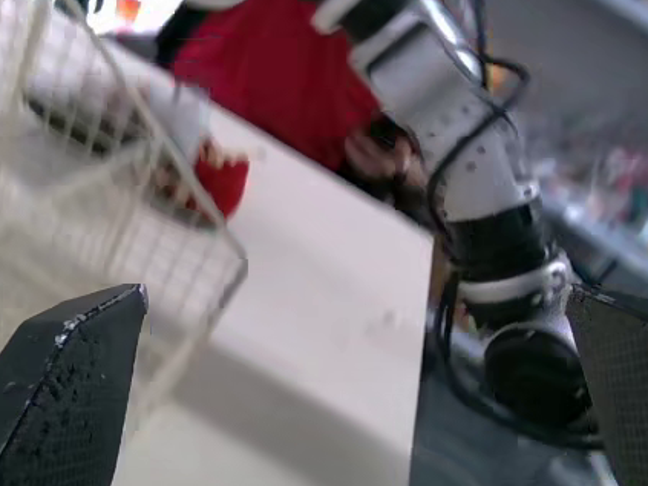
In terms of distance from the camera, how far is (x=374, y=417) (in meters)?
0.419

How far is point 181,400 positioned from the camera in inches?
13.46

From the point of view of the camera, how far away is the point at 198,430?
33.1cm

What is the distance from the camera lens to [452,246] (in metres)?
0.378

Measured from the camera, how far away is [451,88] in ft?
1.120

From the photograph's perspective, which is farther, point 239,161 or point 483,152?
point 239,161

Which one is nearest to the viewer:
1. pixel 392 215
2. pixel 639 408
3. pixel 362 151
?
pixel 639 408

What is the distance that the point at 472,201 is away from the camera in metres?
0.358

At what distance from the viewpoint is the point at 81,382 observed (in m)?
0.074

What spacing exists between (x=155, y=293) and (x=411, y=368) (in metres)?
0.225

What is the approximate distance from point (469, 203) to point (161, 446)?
0.219 m

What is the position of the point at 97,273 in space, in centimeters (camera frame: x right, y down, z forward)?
(-14.1, 1.9, 37.0)

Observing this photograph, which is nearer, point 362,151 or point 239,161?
point 239,161

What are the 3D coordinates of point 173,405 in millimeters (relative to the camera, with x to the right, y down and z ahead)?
(-84, 91, 336)

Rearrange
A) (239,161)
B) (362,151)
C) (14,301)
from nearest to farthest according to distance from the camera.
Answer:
1. (14,301)
2. (239,161)
3. (362,151)

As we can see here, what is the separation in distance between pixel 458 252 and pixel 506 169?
58mm

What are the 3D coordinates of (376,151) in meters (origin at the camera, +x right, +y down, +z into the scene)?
(0.088, -0.156, 1.034)

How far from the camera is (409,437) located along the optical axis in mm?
422

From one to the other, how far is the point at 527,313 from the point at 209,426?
0.653 feet

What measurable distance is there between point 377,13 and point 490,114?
3.30 inches

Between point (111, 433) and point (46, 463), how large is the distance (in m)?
0.019

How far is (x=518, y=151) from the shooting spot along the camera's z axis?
352 mm

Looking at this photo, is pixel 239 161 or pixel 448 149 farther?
pixel 239 161
